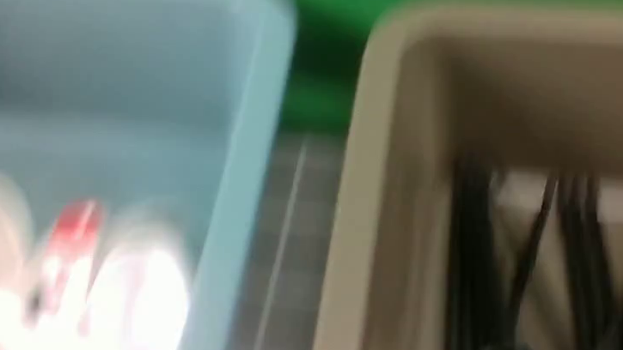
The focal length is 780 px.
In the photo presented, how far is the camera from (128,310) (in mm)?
295

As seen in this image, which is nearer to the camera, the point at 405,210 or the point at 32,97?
the point at 405,210

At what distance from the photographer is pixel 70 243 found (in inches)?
11.81

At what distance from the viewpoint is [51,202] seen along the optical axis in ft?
1.19

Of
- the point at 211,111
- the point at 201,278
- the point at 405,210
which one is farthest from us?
the point at 211,111

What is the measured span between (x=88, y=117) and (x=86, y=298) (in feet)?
0.38

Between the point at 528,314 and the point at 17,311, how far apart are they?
0.653 ft

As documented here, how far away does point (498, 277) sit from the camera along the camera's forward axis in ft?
1.05

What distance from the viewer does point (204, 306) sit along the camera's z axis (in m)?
0.24

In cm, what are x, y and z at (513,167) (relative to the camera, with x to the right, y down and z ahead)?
(9.2, -0.3, 34.9)

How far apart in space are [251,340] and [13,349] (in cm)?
9.0

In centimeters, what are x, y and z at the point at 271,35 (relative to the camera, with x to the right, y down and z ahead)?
(-1.5, -5.2, 29.3)

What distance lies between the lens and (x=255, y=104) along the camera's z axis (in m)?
0.28

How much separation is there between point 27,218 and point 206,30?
4.16 inches

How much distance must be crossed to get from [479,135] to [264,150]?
0.383 ft

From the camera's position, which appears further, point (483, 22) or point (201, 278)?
point (483, 22)

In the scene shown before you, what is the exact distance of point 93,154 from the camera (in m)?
0.38

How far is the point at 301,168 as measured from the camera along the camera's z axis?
366 mm

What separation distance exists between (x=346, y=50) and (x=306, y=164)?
0.184ft

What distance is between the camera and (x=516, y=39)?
0.986 ft

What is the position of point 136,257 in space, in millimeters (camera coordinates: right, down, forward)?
(-65, 31, 298)

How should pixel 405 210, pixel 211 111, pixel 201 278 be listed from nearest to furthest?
pixel 201 278, pixel 405 210, pixel 211 111
